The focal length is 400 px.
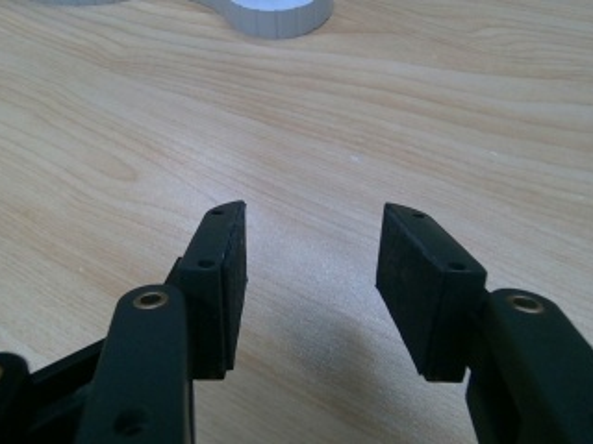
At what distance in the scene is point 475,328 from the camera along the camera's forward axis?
7.3 centimetres

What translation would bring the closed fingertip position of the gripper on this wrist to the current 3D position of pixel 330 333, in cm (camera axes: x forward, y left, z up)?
(1.2, -0.6, -2.8)

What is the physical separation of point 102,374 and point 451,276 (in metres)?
0.057

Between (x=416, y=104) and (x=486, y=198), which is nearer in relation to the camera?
(x=486, y=198)

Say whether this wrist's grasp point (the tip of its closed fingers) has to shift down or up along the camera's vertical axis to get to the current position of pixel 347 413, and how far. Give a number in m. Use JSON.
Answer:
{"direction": "down", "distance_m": 0.047}

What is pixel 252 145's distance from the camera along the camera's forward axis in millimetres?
165

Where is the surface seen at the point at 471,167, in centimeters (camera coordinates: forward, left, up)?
(15.9, -6.8, 2.1)

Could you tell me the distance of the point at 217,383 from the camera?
11.6 centimetres

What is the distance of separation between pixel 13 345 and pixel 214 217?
3.31 inches

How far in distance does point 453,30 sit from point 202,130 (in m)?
0.137

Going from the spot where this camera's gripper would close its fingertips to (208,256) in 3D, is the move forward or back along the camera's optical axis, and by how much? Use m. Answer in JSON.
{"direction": "back", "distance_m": 0.036}

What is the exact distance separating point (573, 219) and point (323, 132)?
9.7 cm

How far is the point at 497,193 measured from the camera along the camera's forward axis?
15.3 centimetres

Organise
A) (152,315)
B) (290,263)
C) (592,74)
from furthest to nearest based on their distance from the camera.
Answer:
(592,74), (290,263), (152,315)

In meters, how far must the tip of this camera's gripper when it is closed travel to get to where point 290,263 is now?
0.026

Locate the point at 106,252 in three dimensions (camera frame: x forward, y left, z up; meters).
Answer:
(0.139, 0.067, -0.011)

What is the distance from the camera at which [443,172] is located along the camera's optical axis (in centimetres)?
15.7

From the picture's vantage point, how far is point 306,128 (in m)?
0.170

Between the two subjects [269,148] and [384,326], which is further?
[269,148]

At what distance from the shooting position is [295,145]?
165 millimetres

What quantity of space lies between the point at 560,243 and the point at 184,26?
199 millimetres

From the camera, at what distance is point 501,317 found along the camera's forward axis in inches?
2.62

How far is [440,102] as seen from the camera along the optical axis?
0.584 ft

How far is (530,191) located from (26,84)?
0.742 feet

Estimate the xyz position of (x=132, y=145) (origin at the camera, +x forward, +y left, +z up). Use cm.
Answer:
(16.6, 6.9, 3.2)

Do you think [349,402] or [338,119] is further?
[338,119]

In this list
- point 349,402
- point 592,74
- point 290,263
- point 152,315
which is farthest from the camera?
point 592,74
